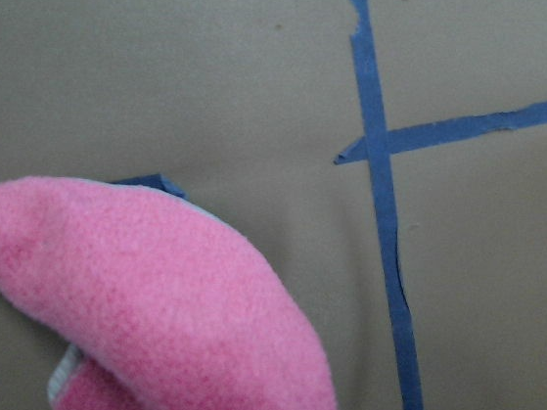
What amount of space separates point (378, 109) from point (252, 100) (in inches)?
2.11

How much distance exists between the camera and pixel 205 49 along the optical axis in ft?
0.576

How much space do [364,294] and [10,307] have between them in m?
0.142

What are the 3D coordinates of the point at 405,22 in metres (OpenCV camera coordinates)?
(0.056, -0.077, 0.191)

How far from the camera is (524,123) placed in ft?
0.681

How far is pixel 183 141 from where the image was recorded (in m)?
0.177

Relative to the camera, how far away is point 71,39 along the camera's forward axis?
0.540 feet

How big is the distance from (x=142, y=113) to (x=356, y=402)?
155 millimetres

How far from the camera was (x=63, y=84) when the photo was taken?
0.166 metres

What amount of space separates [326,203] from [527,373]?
0.134 meters

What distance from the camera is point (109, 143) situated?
17.1cm

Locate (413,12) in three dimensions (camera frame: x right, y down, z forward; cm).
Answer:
(6.0, -8.2, 19.1)

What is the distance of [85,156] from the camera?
17.0cm

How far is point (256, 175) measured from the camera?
0.184m

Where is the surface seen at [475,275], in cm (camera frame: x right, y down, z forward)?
(9.3, 3.2, 21.0)

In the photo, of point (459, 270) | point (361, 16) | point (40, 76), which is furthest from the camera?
point (459, 270)

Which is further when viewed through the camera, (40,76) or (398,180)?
(398,180)

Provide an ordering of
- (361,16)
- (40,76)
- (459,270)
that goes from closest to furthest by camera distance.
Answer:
(40,76) < (361,16) < (459,270)

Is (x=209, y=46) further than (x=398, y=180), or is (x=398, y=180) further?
(x=398, y=180)

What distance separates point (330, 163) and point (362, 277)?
0.052 metres

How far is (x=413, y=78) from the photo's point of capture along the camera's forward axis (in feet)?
0.637

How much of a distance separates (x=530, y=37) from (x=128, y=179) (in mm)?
187
